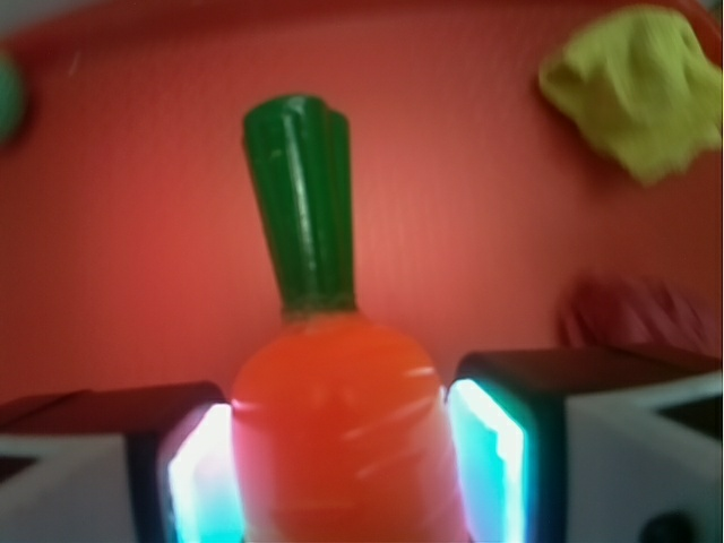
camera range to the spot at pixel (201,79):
162 mm.
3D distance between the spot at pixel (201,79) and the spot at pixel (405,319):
139 mm.
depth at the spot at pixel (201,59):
162 mm.
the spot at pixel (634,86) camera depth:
120 mm.
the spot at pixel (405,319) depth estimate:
160 mm.
